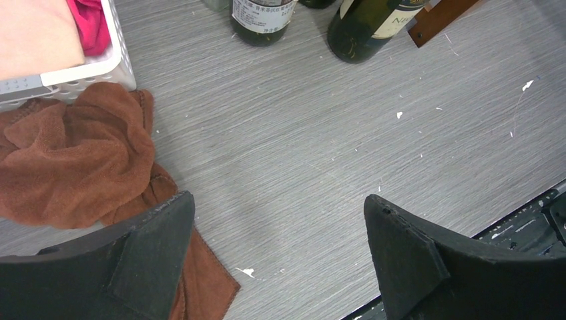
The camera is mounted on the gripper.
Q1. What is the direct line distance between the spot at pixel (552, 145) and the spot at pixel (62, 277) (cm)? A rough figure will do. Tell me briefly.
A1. roughly 59cm

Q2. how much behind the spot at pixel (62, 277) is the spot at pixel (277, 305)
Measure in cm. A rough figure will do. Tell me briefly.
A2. By about 26cm.

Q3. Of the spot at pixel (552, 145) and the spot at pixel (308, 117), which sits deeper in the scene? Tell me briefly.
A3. The spot at pixel (552, 145).

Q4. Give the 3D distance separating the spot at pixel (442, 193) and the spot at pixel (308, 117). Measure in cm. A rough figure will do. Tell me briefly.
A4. Just about 21cm.

